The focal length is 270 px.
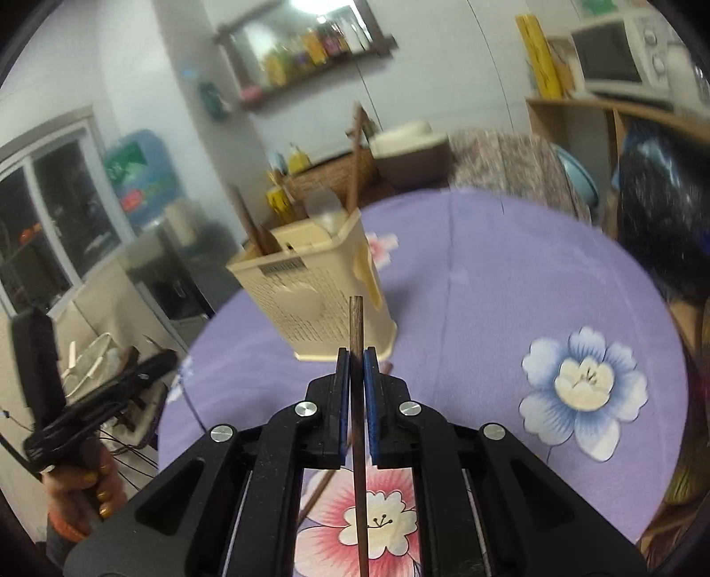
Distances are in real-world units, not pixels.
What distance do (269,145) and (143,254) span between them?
787 millimetres

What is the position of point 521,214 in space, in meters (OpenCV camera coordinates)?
(0.301, -0.130, 0.419)

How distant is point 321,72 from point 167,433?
1.312 metres

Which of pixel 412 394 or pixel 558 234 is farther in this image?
pixel 558 234

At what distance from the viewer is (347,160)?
812 millimetres

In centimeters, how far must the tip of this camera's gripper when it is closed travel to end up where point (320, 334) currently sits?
17.2

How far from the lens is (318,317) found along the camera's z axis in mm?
276

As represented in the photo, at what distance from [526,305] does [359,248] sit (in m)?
0.204

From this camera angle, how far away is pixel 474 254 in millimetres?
385

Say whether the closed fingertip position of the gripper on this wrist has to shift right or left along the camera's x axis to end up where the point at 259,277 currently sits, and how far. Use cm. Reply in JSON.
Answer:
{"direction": "left", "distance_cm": 9.7}

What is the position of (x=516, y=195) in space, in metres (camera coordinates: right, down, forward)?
(0.476, -0.267, 0.675)

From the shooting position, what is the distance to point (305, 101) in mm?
1028

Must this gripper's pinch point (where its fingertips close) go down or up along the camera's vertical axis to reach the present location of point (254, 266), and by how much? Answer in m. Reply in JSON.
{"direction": "up", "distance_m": 0.056}

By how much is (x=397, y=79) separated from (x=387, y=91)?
74 mm

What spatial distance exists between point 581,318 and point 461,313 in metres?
0.148

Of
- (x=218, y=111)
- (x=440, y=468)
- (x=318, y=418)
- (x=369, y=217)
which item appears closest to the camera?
(x=440, y=468)

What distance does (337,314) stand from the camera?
267 millimetres

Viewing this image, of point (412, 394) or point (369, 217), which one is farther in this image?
point (369, 217)

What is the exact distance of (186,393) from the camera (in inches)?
14.32

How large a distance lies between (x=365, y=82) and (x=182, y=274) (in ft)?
3.586

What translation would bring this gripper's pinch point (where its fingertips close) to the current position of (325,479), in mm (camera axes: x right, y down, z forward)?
(-28, 138, 71)

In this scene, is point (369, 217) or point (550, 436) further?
point (369, 217)

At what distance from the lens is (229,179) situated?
0.974 m

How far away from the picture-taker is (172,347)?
107.3 centimetres

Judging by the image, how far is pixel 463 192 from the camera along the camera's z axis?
0.551 meters

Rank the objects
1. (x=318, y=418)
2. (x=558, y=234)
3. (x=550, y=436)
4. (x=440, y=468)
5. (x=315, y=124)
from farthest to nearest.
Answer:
(x=315, y=124)
(x=558, y=234)
(x=550, y=436)
(x=318, y=418)
(x=440, y=468)

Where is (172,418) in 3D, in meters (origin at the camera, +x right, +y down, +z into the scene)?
(-0.289, 0.208, 0.323)
